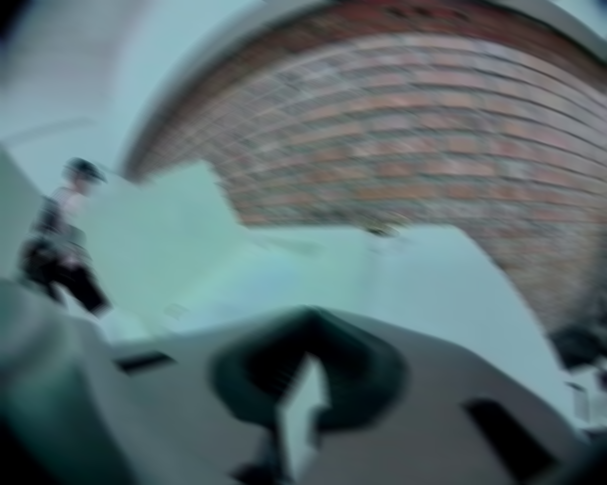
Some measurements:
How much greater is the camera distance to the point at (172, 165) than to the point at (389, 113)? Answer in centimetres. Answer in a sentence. Relative to the camera, the point at (172, 165) is deeper than the point at (389, 113) by 43.9 cm.
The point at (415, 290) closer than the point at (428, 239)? yep
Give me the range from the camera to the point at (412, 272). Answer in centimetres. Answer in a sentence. Along the camera's viewing axis, the point at (412, 272) is 23.5 cm out.
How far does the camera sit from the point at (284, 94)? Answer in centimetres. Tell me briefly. The camera depth at the point at (284, 94) is 36.9 cm.
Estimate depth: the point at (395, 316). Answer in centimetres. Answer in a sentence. From the viewpoint of this photo, the point at (395, 316) is 17.7 cm away.
